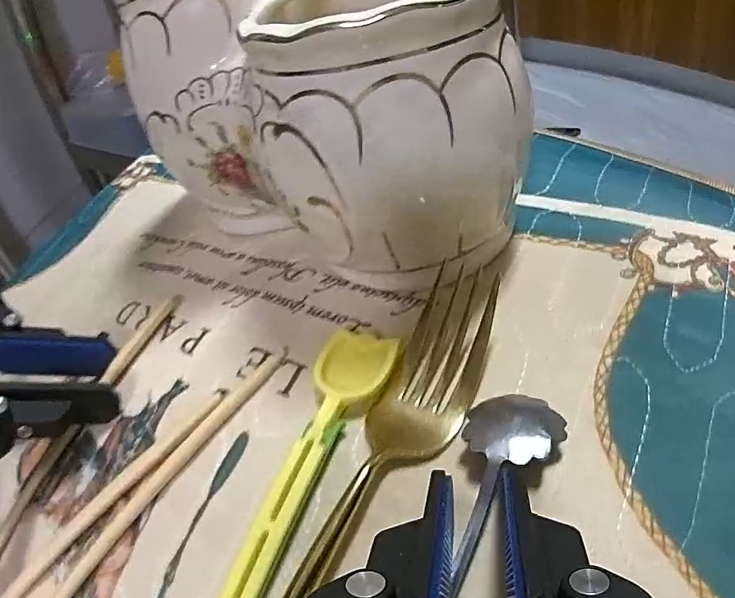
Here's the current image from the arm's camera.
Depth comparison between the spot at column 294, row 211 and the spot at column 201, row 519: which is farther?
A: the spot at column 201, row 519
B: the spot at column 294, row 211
B
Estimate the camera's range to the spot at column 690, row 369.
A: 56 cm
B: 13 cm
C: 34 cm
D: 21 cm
B
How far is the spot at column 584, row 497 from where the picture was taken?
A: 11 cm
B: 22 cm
A
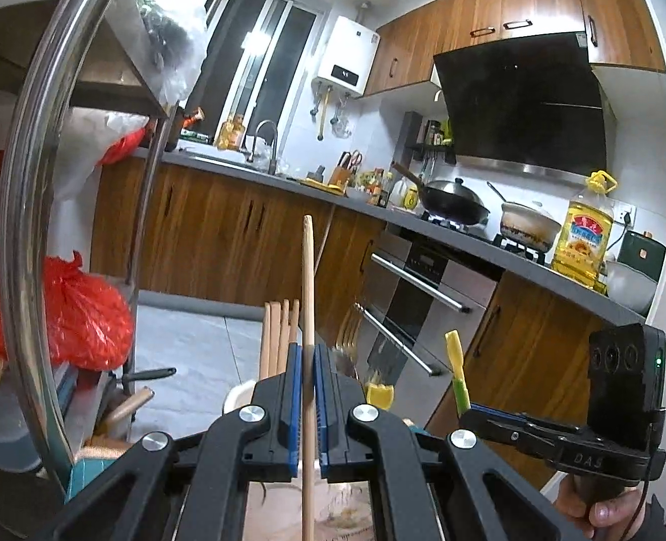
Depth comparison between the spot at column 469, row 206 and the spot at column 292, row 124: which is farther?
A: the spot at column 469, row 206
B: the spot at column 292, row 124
B
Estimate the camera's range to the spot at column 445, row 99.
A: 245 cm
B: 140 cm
B
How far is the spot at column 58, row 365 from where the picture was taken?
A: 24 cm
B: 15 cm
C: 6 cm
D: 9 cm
A
